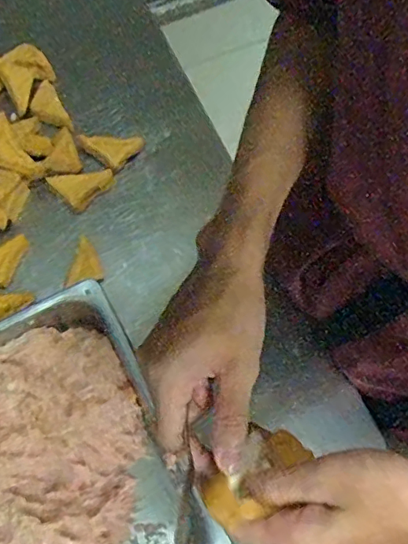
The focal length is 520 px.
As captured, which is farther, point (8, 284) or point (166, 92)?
point (166, 92)

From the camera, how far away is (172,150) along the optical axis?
736 mm

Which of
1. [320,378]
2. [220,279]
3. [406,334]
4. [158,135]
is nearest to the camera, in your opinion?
[220,279]

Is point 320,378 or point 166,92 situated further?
point 166,92

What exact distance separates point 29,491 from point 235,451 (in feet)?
1.034

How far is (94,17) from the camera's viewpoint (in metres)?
0.817

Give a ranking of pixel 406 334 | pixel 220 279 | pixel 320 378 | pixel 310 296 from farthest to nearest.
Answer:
pixel 320 378 > pixel 310 296 > pixel 406 334 > pixel 220 279

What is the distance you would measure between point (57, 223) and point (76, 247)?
39 millimetres

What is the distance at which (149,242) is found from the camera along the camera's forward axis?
0.682 m

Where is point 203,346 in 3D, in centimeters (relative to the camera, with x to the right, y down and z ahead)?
(-0.1, 4.9, 34.8)

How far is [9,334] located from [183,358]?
1.078 ft

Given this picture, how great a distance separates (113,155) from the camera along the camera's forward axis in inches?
27.39

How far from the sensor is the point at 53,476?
57.2cm

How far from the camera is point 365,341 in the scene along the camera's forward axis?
1.707ft

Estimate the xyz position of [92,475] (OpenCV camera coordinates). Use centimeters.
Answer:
(-12.3, 22.2, 57.5)

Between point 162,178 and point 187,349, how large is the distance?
40.9 centimetres

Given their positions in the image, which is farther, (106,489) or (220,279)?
(106,489)

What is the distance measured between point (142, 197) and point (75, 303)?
0.181m

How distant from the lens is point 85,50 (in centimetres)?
78.6

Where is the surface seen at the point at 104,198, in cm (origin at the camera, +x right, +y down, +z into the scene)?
(-13.4, -9.8, 69.0)

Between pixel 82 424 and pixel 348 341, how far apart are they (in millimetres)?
295

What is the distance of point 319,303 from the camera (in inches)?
21.81

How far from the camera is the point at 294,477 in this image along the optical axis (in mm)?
331
